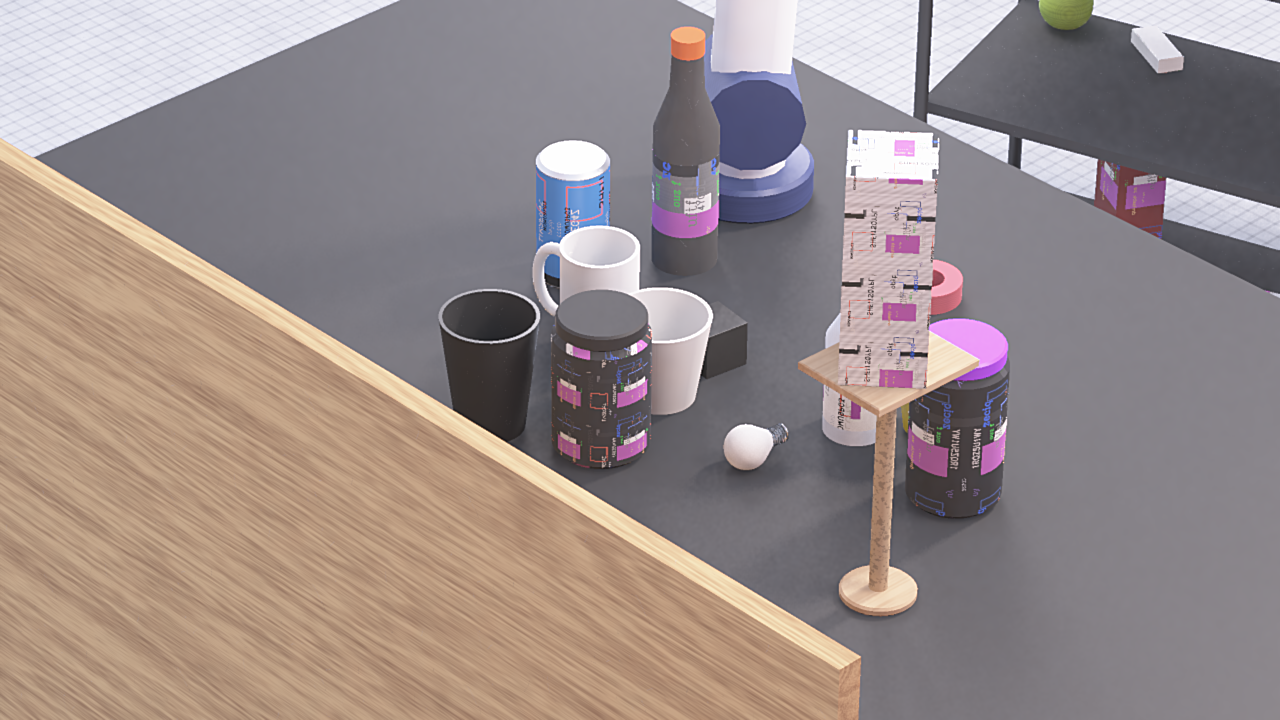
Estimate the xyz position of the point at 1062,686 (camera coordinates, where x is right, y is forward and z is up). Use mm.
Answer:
(332, 3384, -257)

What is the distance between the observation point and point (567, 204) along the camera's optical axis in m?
3.82

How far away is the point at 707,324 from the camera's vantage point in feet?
12.05

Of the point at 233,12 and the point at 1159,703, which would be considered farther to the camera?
the point at 233,12

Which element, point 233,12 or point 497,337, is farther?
point 233,12

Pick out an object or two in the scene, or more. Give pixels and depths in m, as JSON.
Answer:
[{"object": "jar", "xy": [961, 429], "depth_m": 3.520}, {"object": "bulb", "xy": [752, 444], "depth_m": 3.610}]

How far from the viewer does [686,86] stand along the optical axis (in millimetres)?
3804

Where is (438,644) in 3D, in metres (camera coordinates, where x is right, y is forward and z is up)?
(-0.144, 3.078, -0.204)

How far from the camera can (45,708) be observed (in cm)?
355.8

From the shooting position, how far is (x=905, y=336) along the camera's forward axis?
10.835 ft

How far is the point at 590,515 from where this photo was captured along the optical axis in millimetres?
2883

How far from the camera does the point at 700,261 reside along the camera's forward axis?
3890 mm

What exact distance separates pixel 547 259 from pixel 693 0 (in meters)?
2.07

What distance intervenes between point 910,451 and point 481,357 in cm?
36.7

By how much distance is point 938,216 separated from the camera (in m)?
3.98

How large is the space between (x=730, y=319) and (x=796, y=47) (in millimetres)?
2058

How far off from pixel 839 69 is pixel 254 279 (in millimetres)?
1962

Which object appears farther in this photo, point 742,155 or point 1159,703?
point 742,155
